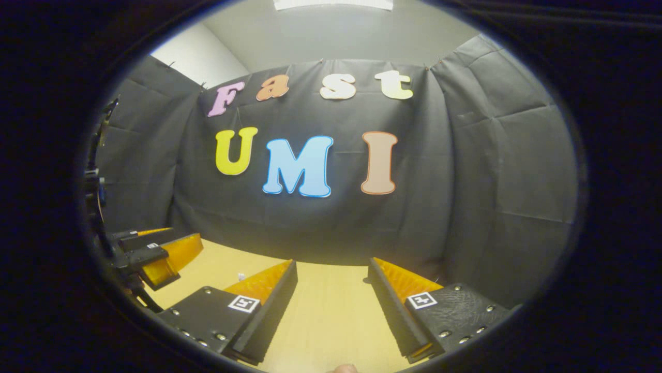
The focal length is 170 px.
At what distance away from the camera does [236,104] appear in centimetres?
85.6

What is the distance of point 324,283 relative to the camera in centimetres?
51.3

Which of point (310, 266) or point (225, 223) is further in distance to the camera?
point (225, 223)

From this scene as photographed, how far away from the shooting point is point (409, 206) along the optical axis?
66.6 cm

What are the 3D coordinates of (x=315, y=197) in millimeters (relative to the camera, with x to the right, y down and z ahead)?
(-75, 28, 740)

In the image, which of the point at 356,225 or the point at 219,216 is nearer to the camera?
the point at 356,225

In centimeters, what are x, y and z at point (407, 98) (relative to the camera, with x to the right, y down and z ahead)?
(39.6, -55.3, 67.0)

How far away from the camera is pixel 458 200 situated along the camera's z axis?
0.539 metres

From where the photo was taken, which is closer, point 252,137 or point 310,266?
point 310,266

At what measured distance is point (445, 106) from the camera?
0.593m

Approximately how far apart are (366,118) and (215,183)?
0.946 metres

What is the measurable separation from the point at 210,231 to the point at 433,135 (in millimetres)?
1371

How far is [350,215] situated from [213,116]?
1.226 meters

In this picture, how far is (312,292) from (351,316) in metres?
0.167

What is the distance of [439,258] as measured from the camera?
576mm

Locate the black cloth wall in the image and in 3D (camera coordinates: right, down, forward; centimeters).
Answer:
(465,181), at (53.8, -4.6, 50.6)

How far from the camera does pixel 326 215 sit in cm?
72.8

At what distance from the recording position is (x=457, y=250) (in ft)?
1.559
